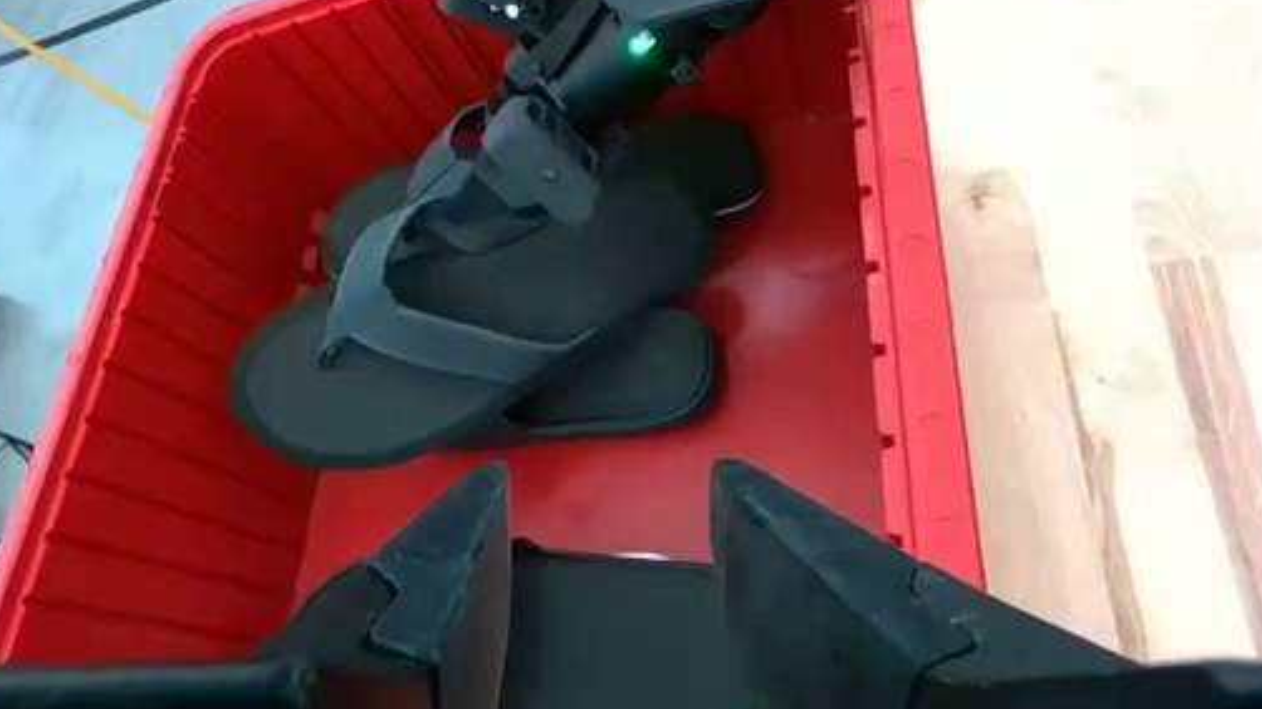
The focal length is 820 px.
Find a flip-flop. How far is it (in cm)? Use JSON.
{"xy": [390, 363], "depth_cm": 44.7}
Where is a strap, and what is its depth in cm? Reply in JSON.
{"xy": [441, 345], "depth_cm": 42.7}
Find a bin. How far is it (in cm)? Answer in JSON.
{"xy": [179, 534], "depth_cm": 48.1}
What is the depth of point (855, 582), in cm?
7.0
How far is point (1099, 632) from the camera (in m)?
0.366
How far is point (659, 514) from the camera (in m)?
0.473
